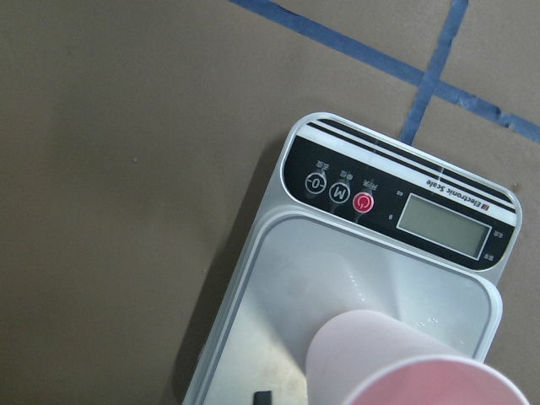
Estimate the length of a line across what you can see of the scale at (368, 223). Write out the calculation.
True size ≈ 15.1 cm
Edge pixels: (242, 253), (487, 350)
Size in the image = √((487 - 242)² + (350 - 253)²) = 264 px
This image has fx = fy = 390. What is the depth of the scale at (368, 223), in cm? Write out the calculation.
Distance from the camera = focal length × true size / size in the image = 390 × 15.1 / 264 = 22.3 cm
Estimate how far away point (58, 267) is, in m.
0.227
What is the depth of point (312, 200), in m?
0.217
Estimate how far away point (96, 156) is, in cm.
22.4
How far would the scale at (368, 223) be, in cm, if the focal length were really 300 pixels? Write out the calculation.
Distance from the camera = focal length × true size / size in the image = 300 × 15.1 / 264 = 17.2 cm
